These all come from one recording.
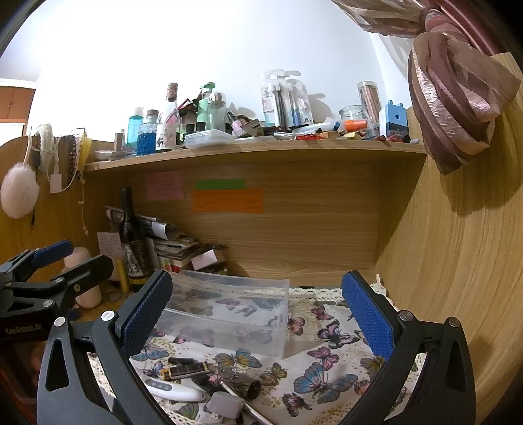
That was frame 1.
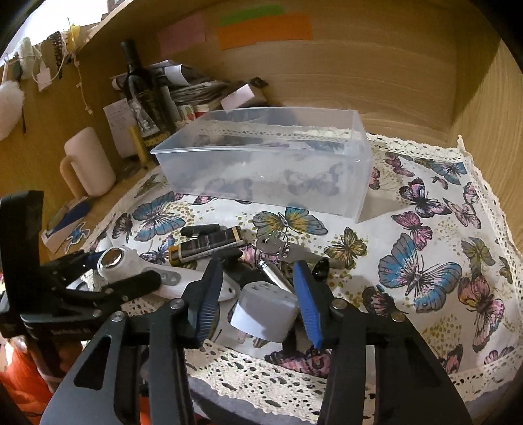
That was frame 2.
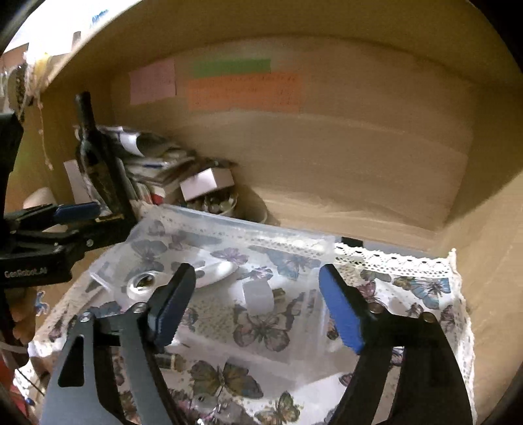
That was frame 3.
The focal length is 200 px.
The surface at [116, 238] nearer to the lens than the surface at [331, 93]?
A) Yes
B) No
A
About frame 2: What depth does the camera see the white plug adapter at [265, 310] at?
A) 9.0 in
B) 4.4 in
B
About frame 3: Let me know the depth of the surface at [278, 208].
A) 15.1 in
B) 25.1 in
A
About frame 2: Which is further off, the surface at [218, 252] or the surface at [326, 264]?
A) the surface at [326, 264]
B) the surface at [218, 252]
B
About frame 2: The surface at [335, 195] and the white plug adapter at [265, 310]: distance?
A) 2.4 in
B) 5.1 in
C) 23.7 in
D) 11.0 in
B
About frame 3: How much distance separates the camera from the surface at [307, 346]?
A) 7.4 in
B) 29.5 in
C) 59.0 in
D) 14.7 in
A
